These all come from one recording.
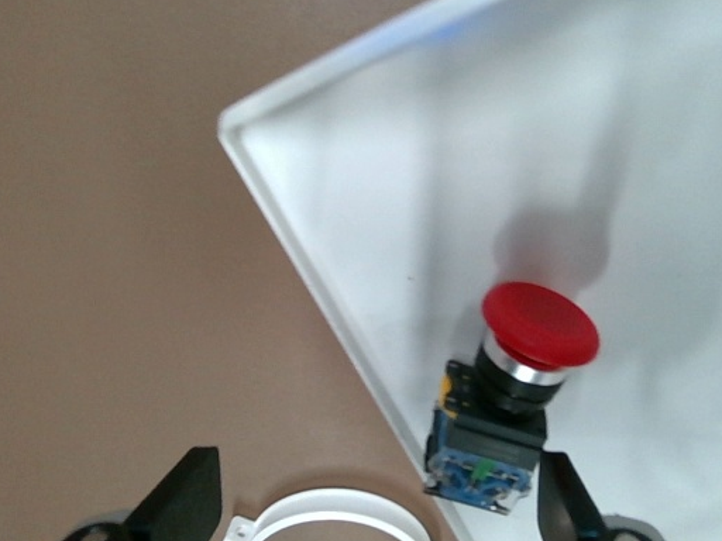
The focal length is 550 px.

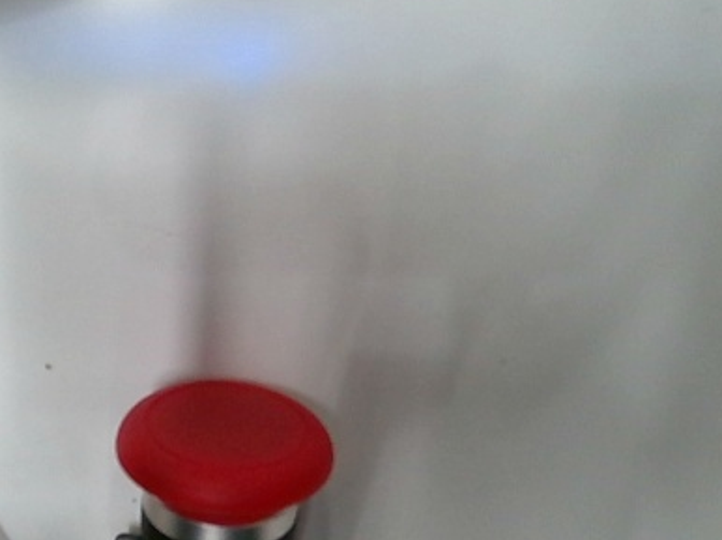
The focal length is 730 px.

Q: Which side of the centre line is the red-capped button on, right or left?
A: left
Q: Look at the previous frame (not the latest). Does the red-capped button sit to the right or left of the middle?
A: right
